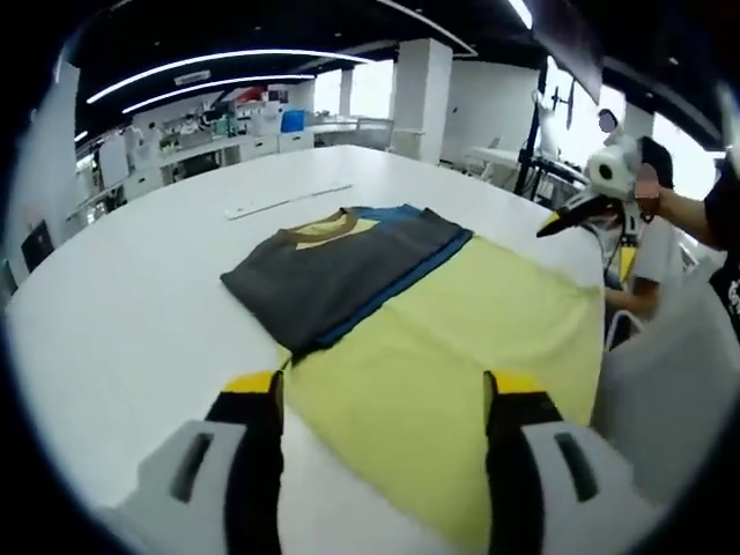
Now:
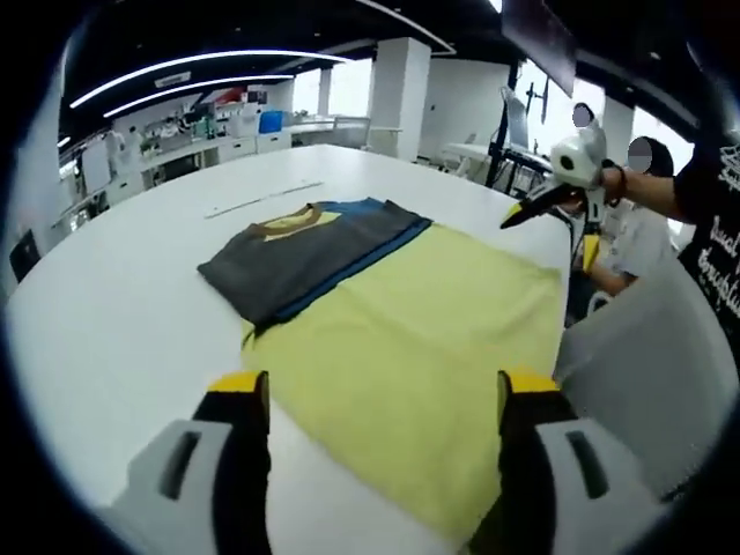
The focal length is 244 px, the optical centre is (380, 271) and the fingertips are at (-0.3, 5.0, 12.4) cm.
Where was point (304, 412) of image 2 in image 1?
[345, 445]
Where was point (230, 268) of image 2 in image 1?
[259, 280]
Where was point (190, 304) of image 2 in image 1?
[212, 320]
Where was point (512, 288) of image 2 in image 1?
[557, 307]
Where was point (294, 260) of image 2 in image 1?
[332, 274]
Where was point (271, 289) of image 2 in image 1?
[308, 308]
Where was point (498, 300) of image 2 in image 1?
[545, 320]
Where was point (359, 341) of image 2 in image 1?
[411, 370]
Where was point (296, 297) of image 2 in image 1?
[338, 319]
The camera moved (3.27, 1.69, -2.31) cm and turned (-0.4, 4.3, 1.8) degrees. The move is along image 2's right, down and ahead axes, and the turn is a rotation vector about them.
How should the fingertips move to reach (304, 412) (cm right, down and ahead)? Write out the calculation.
In image 1: (345, 445)
Lens distortion: too large to triangulate
Depth ≈ 15.1 cm
Right of the camera ≈ -5.6 cm
Down from the camera ≈ 10.3 cm
From the fingertips = (right, down, depth) - fingertips = (-5.6, 10.3, 15.1) - (-0.3, 5.0, 12.4) = (-5.3, 5.3, 2.7) cm
Between the fingers? no
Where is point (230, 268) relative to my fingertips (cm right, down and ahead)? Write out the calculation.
In image 1: (259, 280)
Lens distortion: too large to triangulate
Depth ≈ 26.7 cm
Right of the camera ≈ -19.0 cm
Down from the camera ≈ -0.4 cm
From the fingertips = (right, down, depth) - fingertips = (-19.0, -0.4, 26.7) - (-0.3, 5.0, 12.4) = (-18.7, -5.4, 14.3) cm
Between the fingers? no
